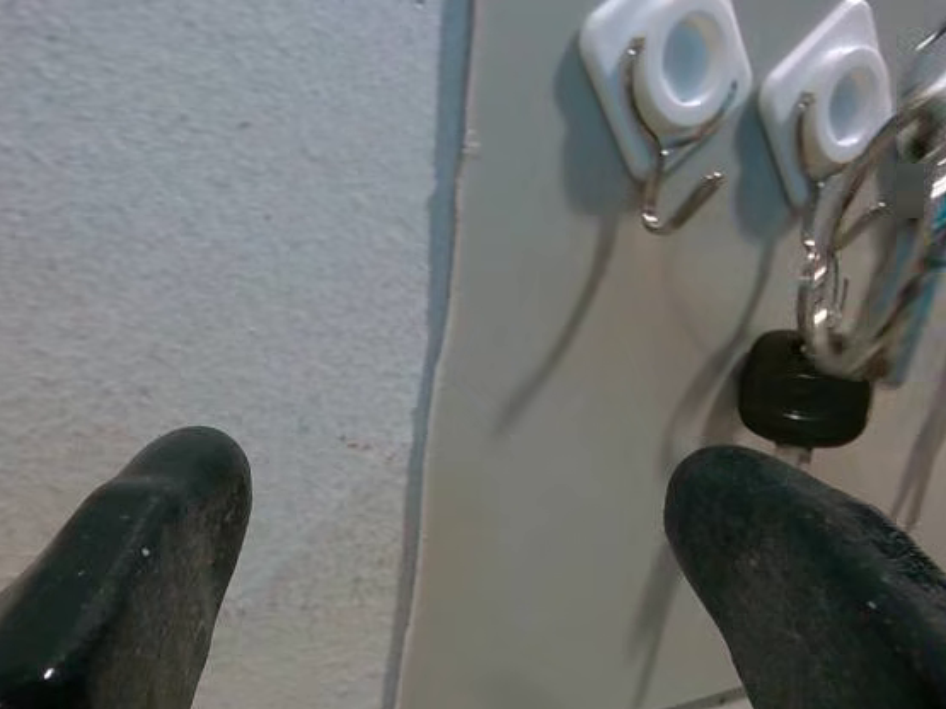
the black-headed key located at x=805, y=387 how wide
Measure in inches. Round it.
approximately 1 in
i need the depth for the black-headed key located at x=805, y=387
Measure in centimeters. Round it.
approximately 20 cm
